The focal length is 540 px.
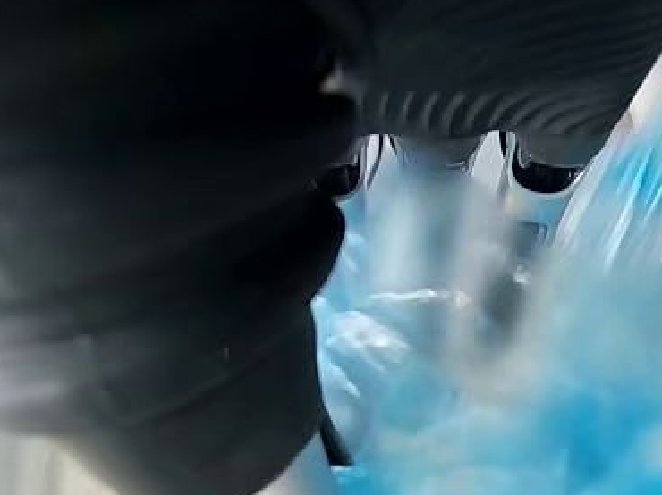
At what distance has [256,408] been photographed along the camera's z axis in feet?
0.270

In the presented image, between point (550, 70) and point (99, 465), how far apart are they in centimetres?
8.5

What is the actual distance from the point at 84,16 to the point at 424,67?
0.040 metres

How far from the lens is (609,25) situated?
2.46 inches

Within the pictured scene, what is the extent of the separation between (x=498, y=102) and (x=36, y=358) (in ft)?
0.222

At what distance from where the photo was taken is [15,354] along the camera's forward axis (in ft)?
0.214

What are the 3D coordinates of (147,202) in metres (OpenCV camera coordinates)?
(-0.017, -0.004, 0.054)

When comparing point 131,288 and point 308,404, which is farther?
point 308,404

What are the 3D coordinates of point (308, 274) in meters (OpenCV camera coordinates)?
(-0.003, 0.004, 0.073)

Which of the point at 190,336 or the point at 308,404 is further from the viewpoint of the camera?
the point at 308,404

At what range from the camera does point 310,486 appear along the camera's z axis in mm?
97

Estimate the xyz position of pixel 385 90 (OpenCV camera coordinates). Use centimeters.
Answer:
(0.7, -2.1, 7.6)

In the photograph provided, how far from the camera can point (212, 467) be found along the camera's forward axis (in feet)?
0.275

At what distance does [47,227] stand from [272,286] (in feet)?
0.084

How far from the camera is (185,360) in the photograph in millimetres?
70

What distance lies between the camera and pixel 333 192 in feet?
0.292

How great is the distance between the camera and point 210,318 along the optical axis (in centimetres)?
6.7

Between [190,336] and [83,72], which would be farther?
[190,336]

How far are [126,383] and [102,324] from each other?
0.034 feet

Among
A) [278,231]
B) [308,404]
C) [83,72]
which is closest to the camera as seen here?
[83,72]

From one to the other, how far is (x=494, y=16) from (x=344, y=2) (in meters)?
0.017

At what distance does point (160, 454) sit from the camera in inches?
3.17

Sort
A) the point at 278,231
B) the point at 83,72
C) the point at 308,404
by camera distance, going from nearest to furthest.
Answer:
the point at 83,72, the point at 278,231, the point at 308,404
